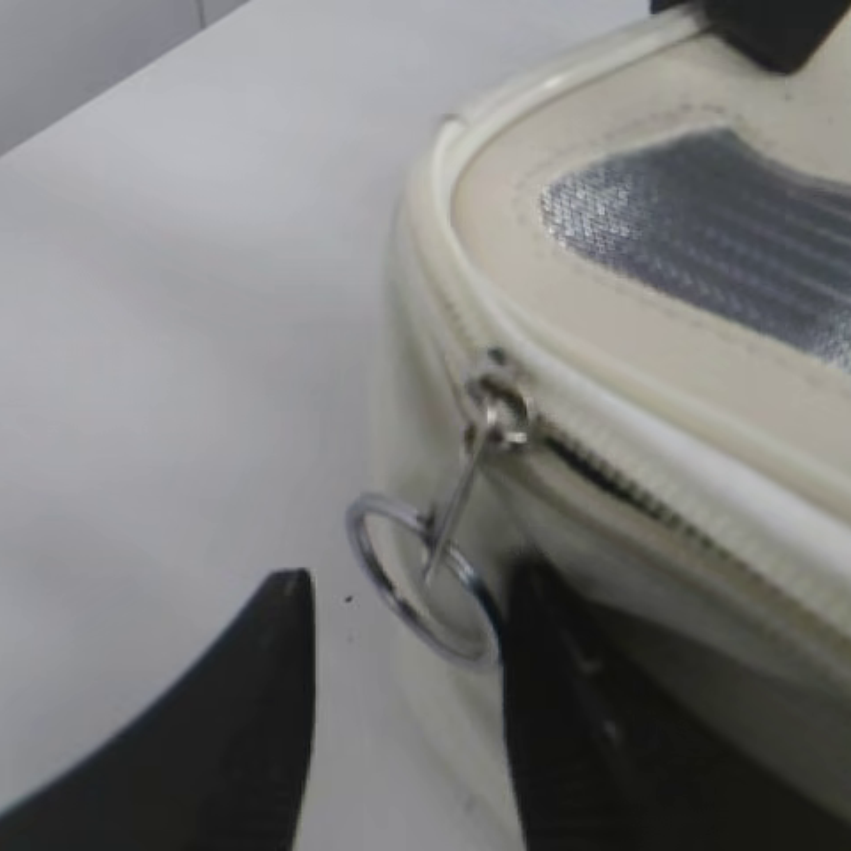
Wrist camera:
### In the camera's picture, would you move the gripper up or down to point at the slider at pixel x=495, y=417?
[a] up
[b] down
a

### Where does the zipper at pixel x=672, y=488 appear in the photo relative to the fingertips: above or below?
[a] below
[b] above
b

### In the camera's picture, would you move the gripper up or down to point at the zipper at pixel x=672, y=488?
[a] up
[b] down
a

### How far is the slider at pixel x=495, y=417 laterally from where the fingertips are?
1.0 cm right.

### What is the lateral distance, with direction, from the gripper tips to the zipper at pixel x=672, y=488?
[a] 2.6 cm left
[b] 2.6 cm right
b

